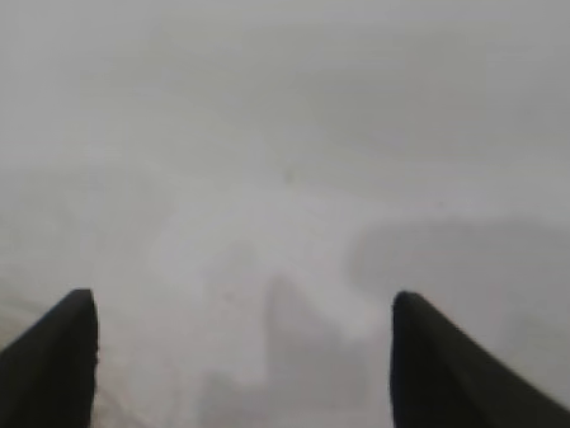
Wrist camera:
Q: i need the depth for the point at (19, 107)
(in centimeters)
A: 29.6 centimeters
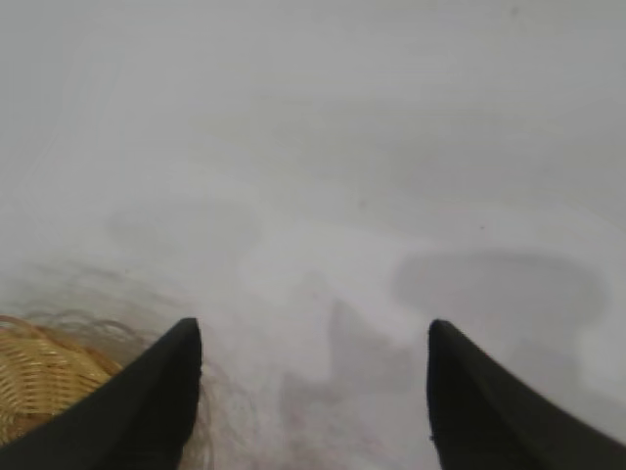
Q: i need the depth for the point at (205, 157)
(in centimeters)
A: 28.9 centimeters
